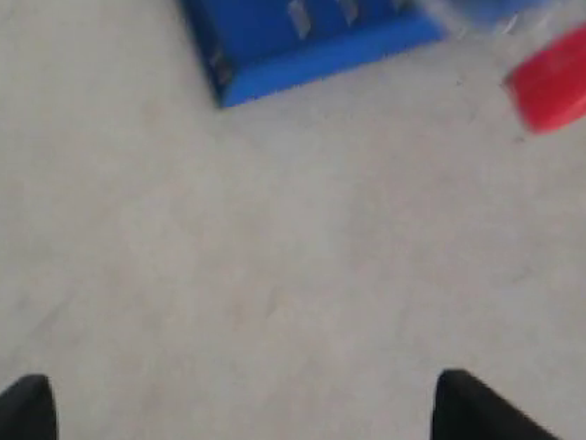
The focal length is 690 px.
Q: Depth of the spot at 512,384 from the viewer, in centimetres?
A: I'd say 25.1 cm.
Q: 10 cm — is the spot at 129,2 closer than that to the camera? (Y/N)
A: N
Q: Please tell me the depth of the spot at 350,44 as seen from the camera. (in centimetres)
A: It's about 24.8 cm away.
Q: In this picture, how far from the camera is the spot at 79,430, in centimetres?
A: Its depth is about 20.3 cm.
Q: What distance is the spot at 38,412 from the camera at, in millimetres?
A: Around 99 mm.
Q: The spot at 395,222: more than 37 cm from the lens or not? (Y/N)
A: N
